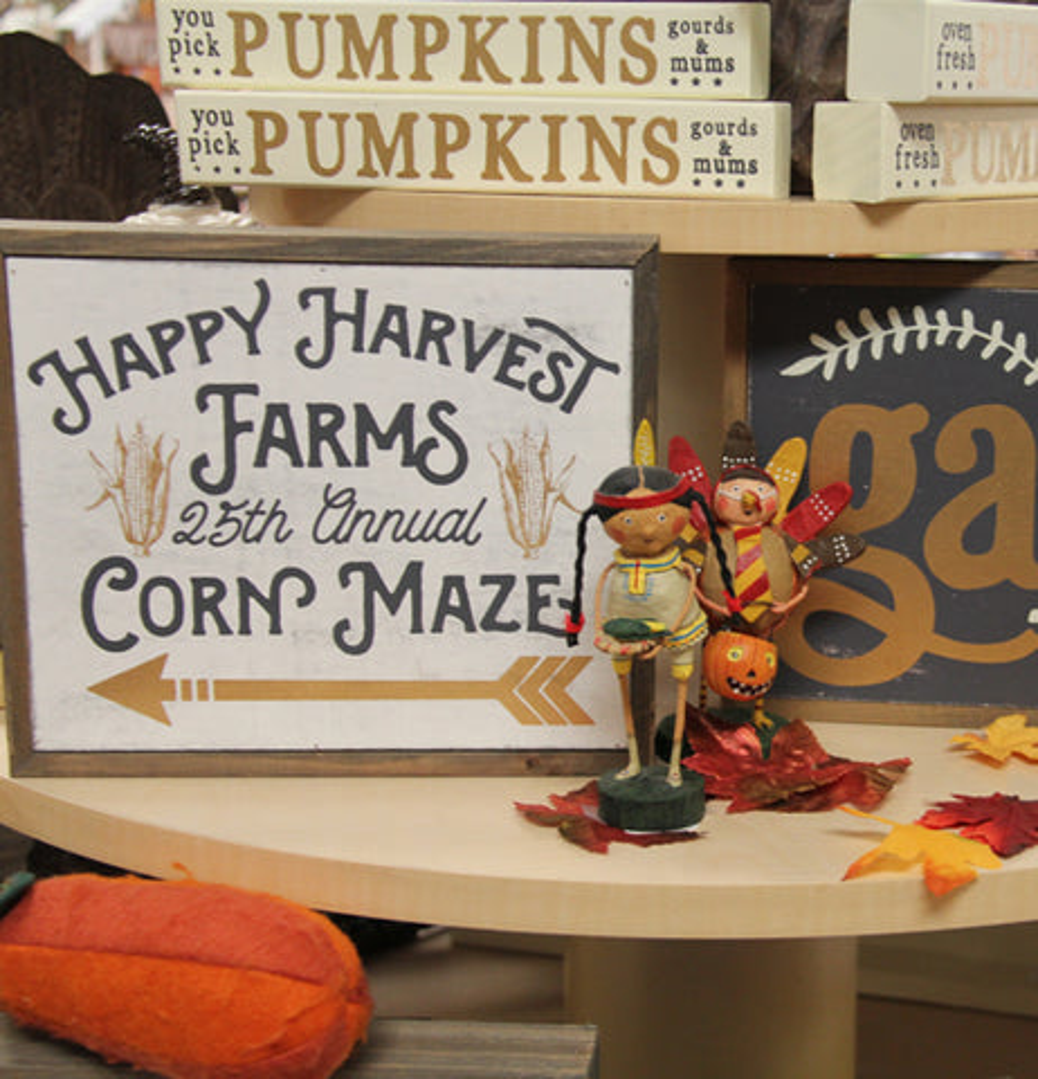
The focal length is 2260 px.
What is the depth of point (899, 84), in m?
1.20
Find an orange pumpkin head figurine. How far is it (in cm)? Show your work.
Pixel: (740, 666)
Opposite edges: (704, 648), (774, 682)
Apparent size = √((774 − 704)² + (682 − 648)²) = 78 px
True size ≈ 4.2 cm
Distance from the camera = focal length × true size / apparent size = 2260 × 4.2 / 78 = 121.7 cm
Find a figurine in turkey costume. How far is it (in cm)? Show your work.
Pixel: (758, 556)
Opposite edges: (749, 428), (756, 722)
Apparent size = √((756 − 749)² + (722 − 428)²) = 294 px
True size ≈ 16.1 cm
Distance from the camera = focal length × true size / apparent size = 2260 × 16.1 / 294 = 123.8 cm
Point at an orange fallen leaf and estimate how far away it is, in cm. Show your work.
Pixel: (924, 853)
Opposite edges: (841, 808), (1000, 864)
Apparent size = √((1000 − 841)² + (864 − 808)²) = 169 px
True size ≈ 8.3 cm
Distance from the camera = focal length × true size / apparent size = 2260 × 8.3 / 169 = 111.0 cm
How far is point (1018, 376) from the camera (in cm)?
127.8
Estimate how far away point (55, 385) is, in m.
1.21
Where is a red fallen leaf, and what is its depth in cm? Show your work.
Pixel: (782, 769)
Opposite edges: (686, 758), (888, 787)
Apparent size = √((888 − 686)² + (787 − 758)²) = 204 px
True size ≈ 11.0 cm
Distance from the camera = focal length × true size / apparent size = 2260 × 11.0 / 204 = 121.9 cm
